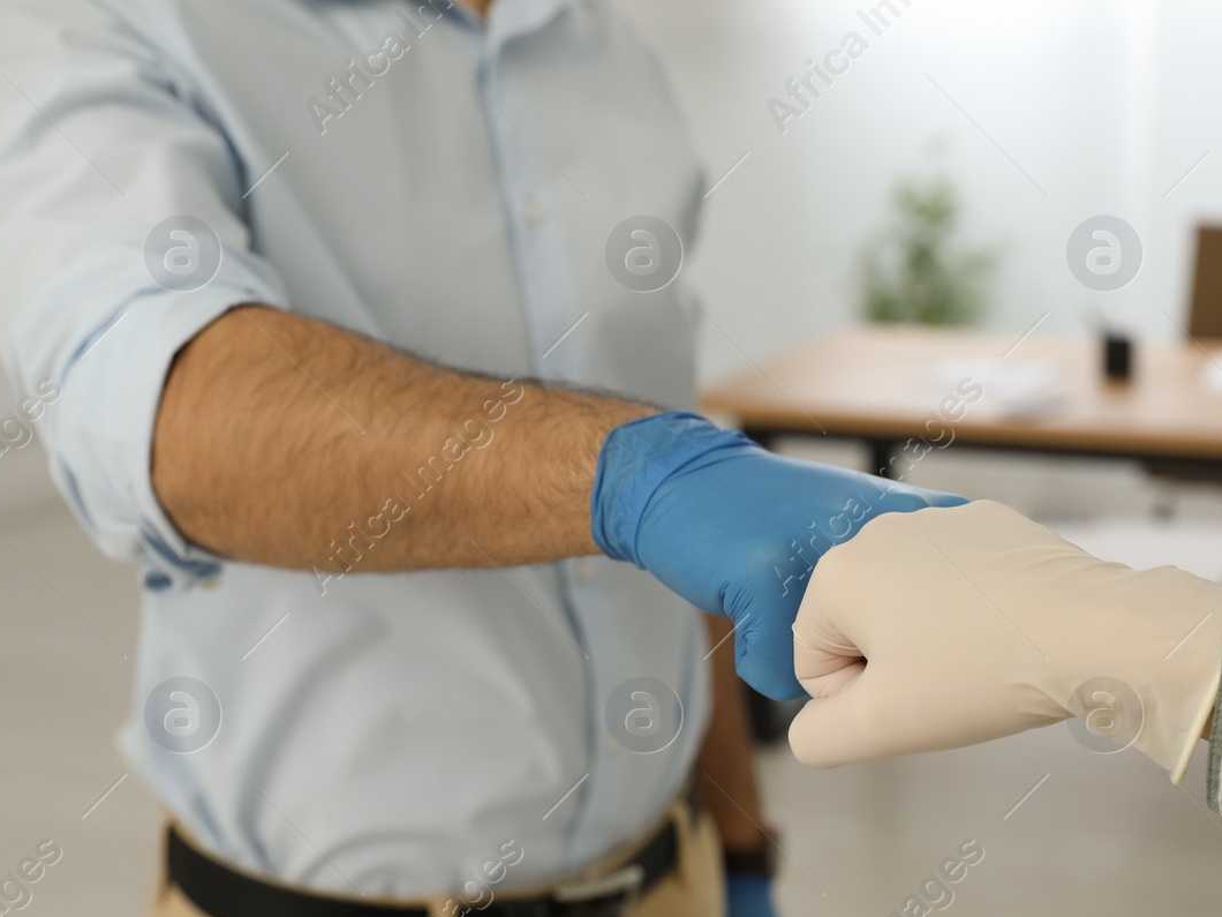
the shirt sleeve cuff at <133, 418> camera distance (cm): 90.6
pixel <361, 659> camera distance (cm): 113.9
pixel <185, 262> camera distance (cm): 94.6
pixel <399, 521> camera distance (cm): 90.9
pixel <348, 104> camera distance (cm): 115.3
